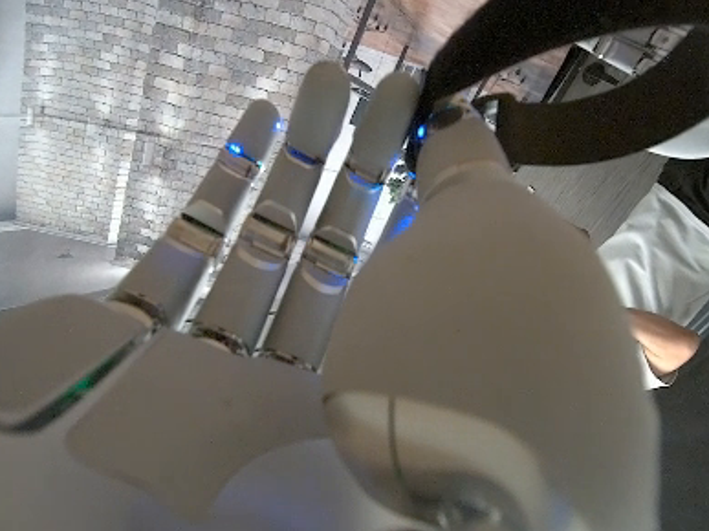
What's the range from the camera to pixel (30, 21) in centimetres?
Roughly 45.3 cm.
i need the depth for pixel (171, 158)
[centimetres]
Roughly 64.3 cm.
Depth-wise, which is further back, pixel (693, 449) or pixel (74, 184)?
Pixel (693, 449).
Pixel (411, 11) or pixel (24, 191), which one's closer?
Pixel (24, 191).
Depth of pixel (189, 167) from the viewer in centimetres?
Roughly 66.6 cm.
